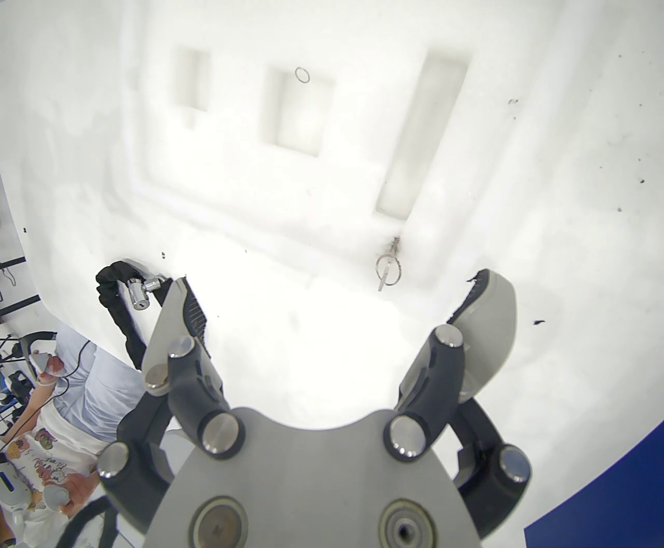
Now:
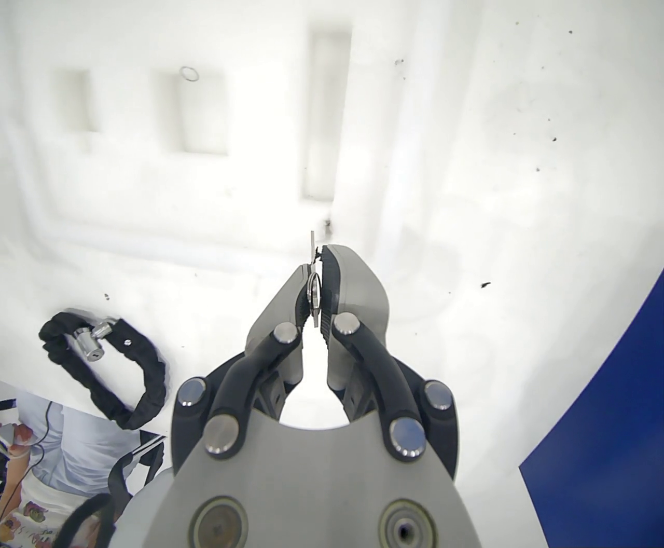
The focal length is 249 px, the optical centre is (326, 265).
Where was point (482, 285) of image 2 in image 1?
[535, 322]
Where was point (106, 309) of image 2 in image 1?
[159, 266]
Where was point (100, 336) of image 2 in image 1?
[149, 289]
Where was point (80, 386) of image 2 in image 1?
[119, 331]
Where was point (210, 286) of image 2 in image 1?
[256, 264]
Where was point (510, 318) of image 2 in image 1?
[557, 365]
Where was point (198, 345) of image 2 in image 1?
[232, 318]
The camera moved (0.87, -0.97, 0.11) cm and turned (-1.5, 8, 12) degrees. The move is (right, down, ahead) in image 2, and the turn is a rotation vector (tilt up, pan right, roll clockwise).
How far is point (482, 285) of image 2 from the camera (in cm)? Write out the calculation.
Same point in image 1: (535, 322)
Lens distortion: too large to triangulate
Estimated depth: about 20.9 cm
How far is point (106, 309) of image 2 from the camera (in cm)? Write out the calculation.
Same point in image 1: (159, 266)
Lens distortion: too large to triangulate
Estimated depth: about 29.2 cm
